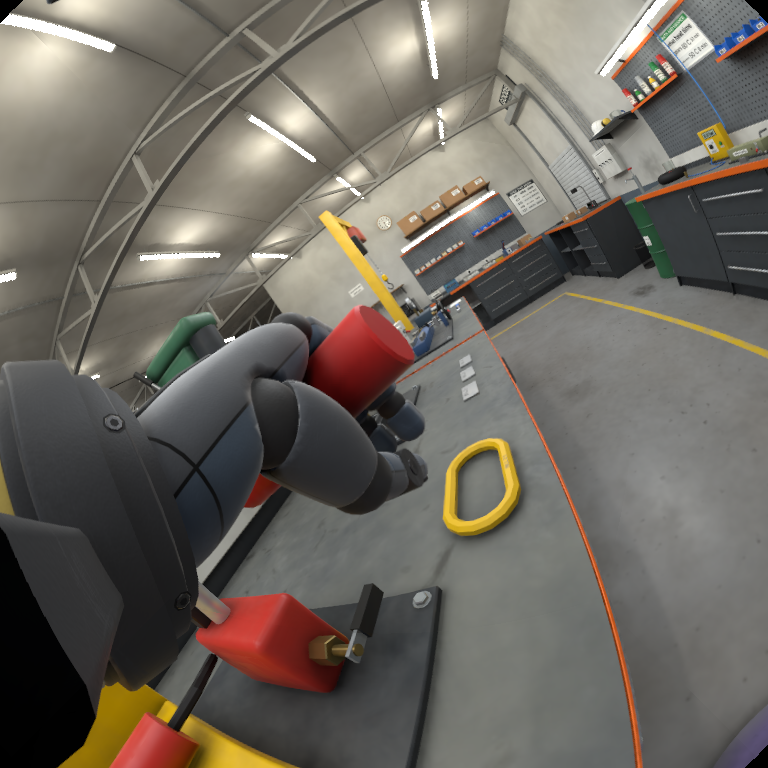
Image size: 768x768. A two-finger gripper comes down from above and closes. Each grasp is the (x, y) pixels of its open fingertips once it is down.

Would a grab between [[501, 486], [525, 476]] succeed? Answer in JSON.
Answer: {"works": true}

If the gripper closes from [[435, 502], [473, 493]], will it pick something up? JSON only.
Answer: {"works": true}

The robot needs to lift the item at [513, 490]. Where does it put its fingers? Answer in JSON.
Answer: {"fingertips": [[497, 477], [524, 464]]}

